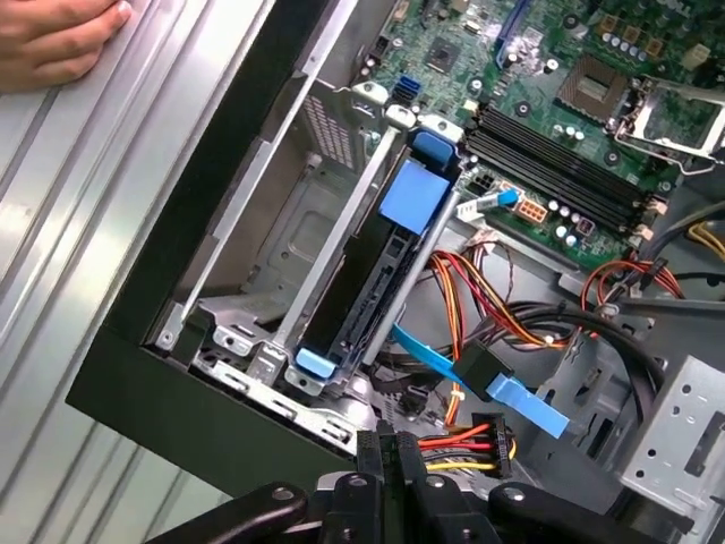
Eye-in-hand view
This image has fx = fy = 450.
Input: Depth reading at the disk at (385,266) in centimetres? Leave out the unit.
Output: 19.6
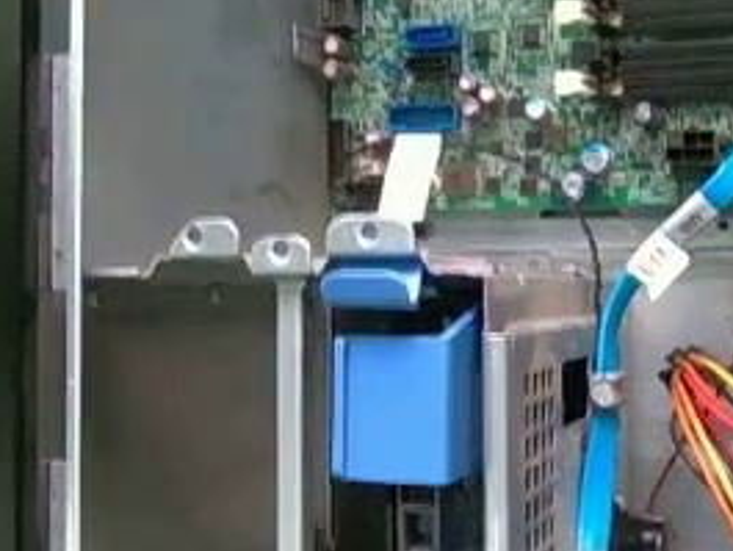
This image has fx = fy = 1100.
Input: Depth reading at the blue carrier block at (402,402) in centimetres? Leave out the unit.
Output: 19.7
